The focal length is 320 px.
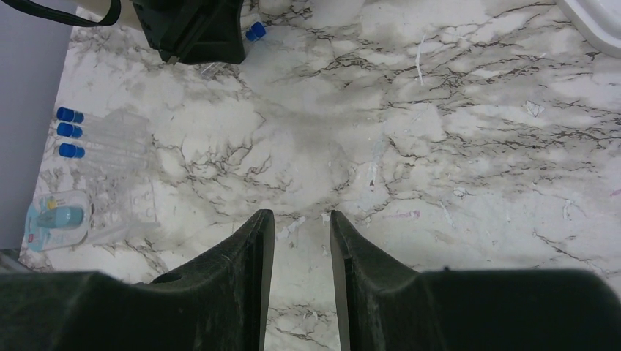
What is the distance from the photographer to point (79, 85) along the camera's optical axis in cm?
45.5

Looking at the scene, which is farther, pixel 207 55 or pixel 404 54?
pixel 207 55

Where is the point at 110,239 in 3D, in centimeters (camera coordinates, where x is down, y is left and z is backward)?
(7.4, 24.0, -37.6)

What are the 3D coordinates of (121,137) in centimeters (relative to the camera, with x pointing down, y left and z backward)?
(-4.8, 23.2, -38.3)

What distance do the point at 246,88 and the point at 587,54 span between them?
0.855ft

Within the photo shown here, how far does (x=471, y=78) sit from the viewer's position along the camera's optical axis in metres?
0.22

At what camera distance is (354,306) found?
0.06 meters

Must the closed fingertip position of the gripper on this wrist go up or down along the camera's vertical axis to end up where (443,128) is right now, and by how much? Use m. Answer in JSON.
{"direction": "up", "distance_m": 0.054}

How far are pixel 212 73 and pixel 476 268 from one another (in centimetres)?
30.1

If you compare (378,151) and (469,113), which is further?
(378,151)

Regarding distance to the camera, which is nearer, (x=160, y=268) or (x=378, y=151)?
(x=378, y=151)

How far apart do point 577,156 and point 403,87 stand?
4.64 inches

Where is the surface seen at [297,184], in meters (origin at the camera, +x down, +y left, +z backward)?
(0.006, 0.012, -0.271)

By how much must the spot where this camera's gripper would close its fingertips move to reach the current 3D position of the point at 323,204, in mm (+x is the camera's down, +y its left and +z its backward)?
(3, -14, -109)

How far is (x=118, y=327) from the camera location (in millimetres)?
37

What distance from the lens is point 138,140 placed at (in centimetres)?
37.2

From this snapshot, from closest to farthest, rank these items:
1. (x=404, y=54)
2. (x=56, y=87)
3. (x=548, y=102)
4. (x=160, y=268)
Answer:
(x=548, y=102)
(x=404, y=54)
(x=160, y=268)
(x=56, y=87)

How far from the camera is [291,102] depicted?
0.28m

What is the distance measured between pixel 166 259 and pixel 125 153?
0.14 m

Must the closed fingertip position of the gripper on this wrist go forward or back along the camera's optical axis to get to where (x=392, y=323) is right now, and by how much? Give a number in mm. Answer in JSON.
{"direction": "back", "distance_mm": 104}

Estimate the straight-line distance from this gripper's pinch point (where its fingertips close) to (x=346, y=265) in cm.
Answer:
6.6

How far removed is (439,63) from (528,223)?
0.407 feet

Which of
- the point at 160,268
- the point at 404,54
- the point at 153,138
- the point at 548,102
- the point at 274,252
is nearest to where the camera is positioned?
the point at 548,102

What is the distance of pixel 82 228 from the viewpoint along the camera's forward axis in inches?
15.86

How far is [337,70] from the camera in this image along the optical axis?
267 mm

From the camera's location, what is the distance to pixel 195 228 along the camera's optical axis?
318 mm

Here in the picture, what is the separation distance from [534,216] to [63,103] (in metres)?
0.60
